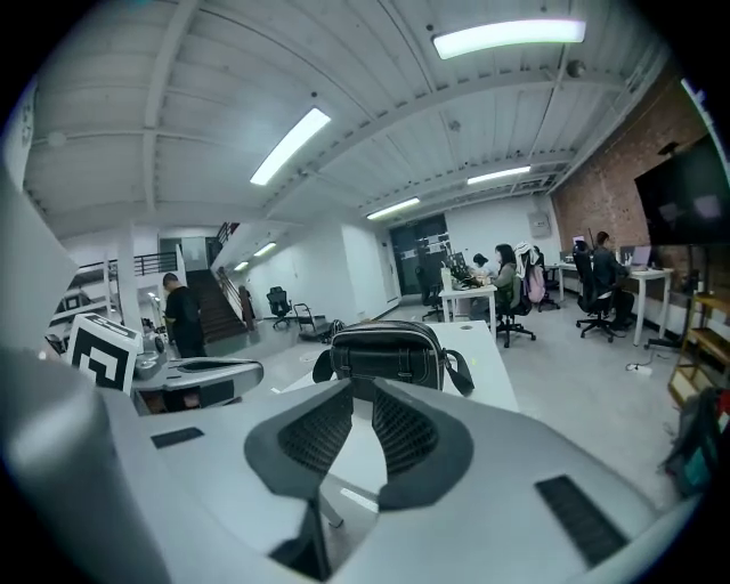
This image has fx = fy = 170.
How far is the bag seen at 388,351 from where the picture was taken, in m?
=> 0.33 m
How far is the surface at 356,261 from where the picture was taken, in m?
=> 3.88 m
How far is the surface at 505,173 from where the picture was taken, in m?
=> 2.07 m
How far is the surface at 418,307 from where the picture was taken, in m?
=> 4.57 m
How far is the surface at 505,205 from where the picture was taken, in m?
=> 3.31 m
